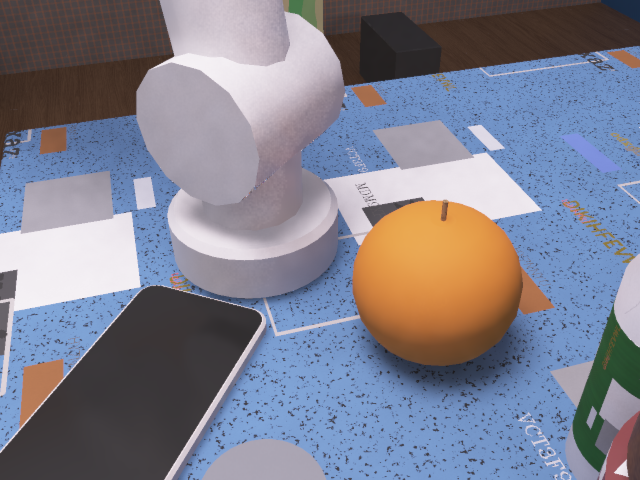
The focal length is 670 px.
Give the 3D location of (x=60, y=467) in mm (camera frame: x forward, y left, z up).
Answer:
(281, 108, -95)

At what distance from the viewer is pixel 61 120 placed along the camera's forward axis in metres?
2.476

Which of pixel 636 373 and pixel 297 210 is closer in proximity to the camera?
pixel 636 373

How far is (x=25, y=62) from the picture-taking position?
2801 millimetres

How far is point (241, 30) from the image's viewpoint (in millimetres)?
305

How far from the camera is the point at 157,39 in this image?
290.1 cm

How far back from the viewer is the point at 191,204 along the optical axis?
38.6cm

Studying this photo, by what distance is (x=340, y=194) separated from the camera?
17.92 inches

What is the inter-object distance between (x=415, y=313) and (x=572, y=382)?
94 millimetres

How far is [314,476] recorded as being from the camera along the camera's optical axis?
0.517 feet

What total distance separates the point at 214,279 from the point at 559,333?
18.4 cm

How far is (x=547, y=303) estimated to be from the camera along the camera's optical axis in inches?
14.50

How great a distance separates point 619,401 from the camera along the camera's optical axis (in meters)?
0.246

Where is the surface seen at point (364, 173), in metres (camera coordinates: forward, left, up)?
(0.476, -0.031, 0.047)

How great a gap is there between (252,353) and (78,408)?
85 millimetres

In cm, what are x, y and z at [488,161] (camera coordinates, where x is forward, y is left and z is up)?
(48.7, -12.2, 5.7)

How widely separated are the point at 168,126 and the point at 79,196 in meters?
0.157

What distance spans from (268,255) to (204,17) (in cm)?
12.2

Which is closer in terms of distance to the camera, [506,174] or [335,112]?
[335,112]

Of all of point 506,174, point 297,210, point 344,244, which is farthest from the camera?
point 506,174

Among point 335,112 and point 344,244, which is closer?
point 335,112

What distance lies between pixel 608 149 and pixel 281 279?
0.284 meters

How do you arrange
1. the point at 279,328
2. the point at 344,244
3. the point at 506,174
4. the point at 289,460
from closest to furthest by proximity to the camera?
the point at 289,460 < the point at 279,328 < the point at 344,244 < the point at 506,174
